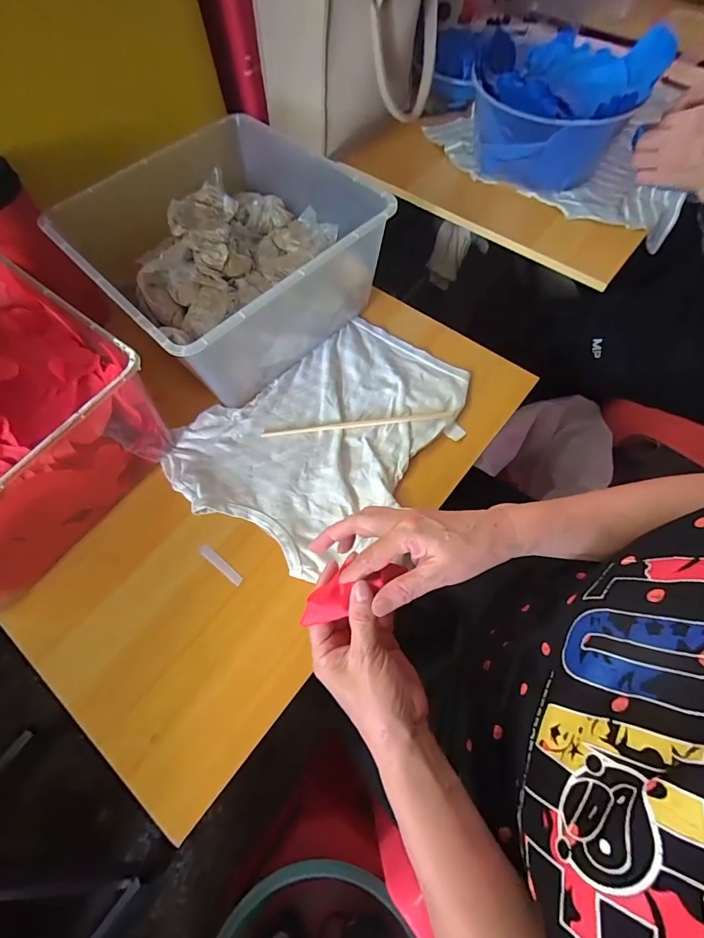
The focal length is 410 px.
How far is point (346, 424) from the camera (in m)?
0.49
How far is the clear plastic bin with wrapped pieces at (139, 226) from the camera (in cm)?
51.7
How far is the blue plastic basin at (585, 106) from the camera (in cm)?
57.3
